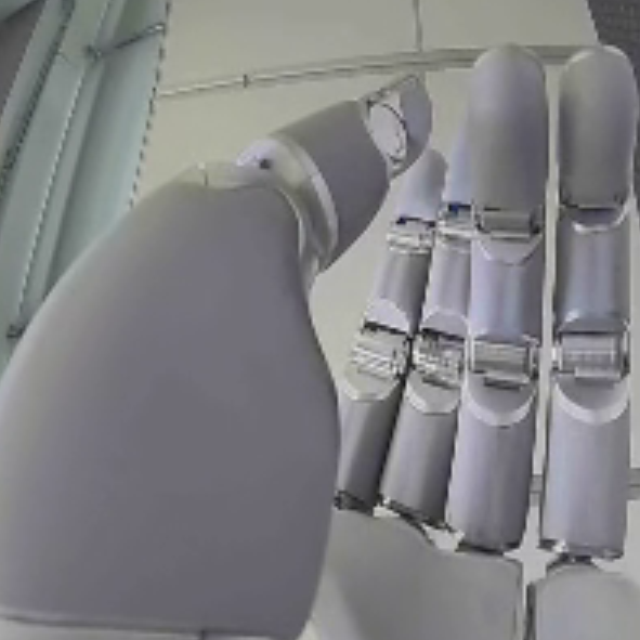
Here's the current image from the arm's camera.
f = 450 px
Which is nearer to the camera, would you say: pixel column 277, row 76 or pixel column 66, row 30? Pixel column 277, row 76.
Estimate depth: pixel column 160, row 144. 1.26 metres.
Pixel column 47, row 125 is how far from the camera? 1.85 metres.
